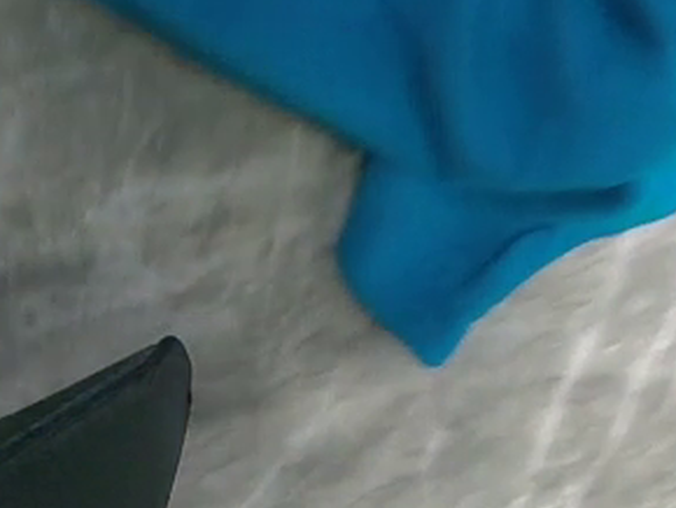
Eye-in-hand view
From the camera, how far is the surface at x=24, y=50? 15.0 centimetres
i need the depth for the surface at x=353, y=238 18.6 centimetres
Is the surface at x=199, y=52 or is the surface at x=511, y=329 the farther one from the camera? the surface at x=511, y=329
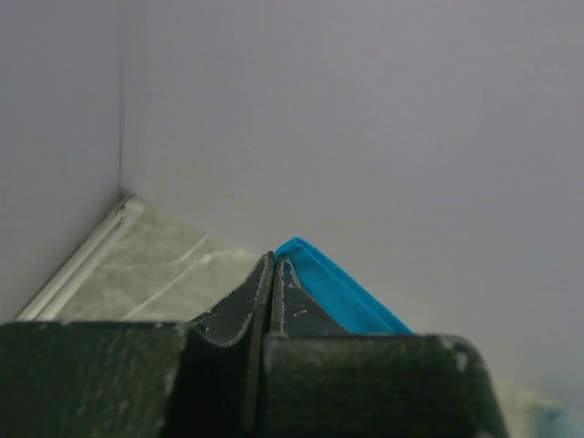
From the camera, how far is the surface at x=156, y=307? 52.1 centimetres
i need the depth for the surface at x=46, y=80 33.7 centimetres
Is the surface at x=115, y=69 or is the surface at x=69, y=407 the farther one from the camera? the surface at x=115, y=69
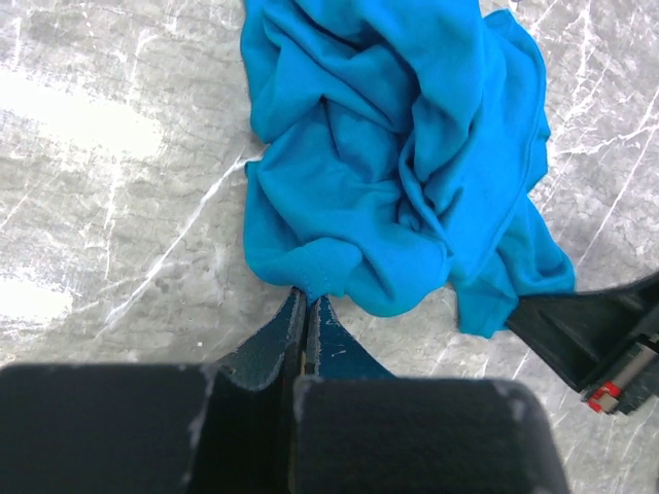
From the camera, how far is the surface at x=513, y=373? 34.1 centimetres
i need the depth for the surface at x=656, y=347 22.2 centimetres
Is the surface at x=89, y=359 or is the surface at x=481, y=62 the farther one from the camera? the surface at x=89, y=359
